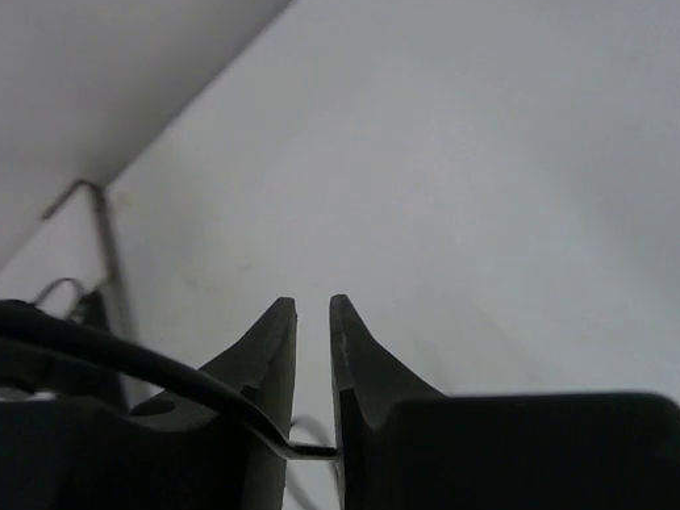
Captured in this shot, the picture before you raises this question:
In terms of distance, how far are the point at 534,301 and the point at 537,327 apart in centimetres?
1.8

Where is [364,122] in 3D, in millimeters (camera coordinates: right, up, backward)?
(24, 128, -500)

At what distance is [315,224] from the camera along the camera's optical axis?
19.28 inches

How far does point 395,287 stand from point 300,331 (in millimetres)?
96

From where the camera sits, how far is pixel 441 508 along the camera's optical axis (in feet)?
0.10

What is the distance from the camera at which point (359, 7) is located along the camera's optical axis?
561 mm

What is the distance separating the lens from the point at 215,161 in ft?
1.99

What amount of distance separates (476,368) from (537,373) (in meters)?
0.04

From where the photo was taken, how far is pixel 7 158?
70.0cm

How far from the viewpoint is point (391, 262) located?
431 millimetres

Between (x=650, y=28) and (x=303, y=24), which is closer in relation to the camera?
(x=650, y=28)

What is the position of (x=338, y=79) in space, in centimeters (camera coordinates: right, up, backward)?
(-0.1, 18.5, -54.0)

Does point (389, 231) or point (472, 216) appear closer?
point (472, 216)

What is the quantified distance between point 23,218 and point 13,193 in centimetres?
4.8

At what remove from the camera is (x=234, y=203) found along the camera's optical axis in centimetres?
56.2

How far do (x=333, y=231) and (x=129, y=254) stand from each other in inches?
11.88

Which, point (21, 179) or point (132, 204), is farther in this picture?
point (21, 179)

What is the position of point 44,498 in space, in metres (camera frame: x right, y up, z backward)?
(-0.017, -0.014, -0.030)

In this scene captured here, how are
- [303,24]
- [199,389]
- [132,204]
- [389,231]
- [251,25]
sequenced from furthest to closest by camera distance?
[251,25] → [132,204] → [303,24] → [389,231] → [199,389]

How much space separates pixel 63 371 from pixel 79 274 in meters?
0.18

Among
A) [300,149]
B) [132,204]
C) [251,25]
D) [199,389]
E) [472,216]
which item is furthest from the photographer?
[251,25]

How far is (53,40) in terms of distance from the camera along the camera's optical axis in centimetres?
62.6

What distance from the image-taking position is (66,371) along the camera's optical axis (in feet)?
1.75
